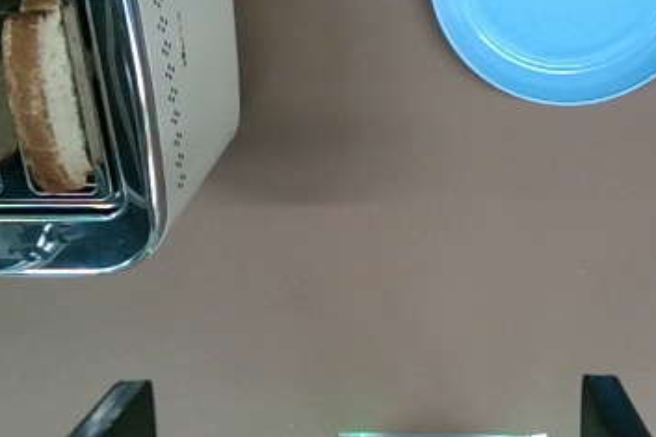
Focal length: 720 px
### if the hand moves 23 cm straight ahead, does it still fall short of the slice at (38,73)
No

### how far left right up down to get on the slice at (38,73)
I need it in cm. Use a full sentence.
The end effector points straight at the slice at (38,73) after shifting 16.4 cm left and 6.9 cm up.

